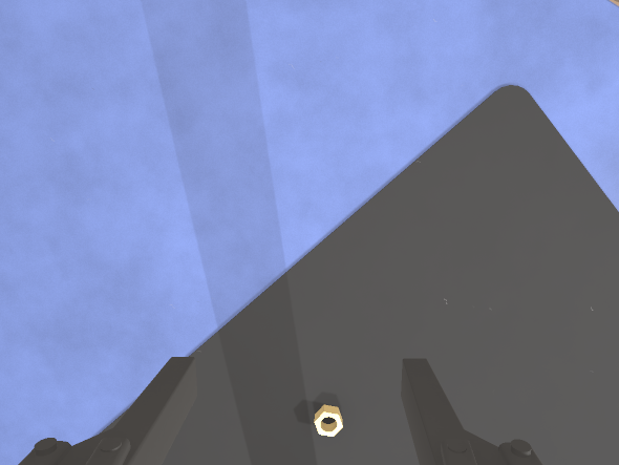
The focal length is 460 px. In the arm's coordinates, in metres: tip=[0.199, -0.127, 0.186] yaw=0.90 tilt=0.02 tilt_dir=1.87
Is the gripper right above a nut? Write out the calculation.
Nut: at (328, 427)
Where the gripper would land: (312, 254)
Error right in the picture ~ 0.013 m
Error up in the picture ~ -0.135 m
Picture right, in the arm's axes = (cos(yaw), sin(yaw)) = (cos(0.90), sin(0.90)) = (0.622, 0.783)
Picture up, in the arm's axes = (-sin(yaw), cos(yaw)) = (-0.783, 0.622)
Move = error right * picture right + error up * picture up = 0.013 * (0.622, 0.783) + (-0.135) * (-0.783, 0.622) = (0.114, -0.074) m
Goal = tip + move = (0.199, -0.127) + (0.114, -0.074) = (0.313, -0.201) m
Length of the move = sqrt(0.114**2 + (-0.074)**2) = 0.136 m
Lined up (within 0.02 m)? 0.136 >= 0.02, so no
